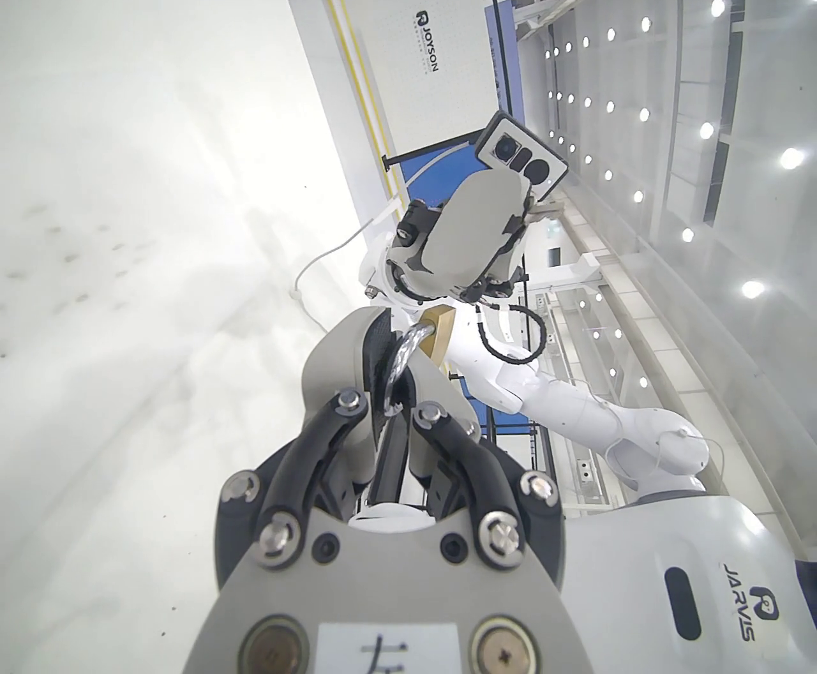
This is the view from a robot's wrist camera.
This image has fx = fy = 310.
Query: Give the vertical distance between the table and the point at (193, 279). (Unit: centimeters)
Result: 0.0 cm
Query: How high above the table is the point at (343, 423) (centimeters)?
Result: 19.8 cm
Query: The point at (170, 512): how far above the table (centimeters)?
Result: 0.0 cm
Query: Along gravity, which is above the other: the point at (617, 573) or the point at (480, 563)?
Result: the point at (617, 573)
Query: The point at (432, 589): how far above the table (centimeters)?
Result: 22.7 cm
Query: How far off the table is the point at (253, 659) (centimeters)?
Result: 20.2 cm
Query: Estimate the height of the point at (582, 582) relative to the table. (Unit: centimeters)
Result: 33.2 cm
